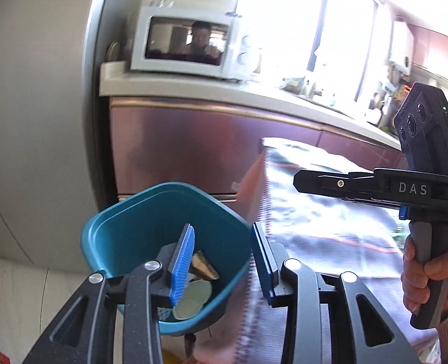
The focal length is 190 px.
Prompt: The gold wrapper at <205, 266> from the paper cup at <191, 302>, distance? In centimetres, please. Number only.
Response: 7.2

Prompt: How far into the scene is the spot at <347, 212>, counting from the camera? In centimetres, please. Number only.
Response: 25.3

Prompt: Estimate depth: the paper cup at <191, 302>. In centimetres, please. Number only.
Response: 27.6

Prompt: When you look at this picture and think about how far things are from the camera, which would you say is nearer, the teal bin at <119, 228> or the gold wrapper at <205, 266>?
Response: teal bin

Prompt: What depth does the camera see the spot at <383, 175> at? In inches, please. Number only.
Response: 3.7

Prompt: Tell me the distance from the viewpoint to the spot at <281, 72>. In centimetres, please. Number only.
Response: 102.2

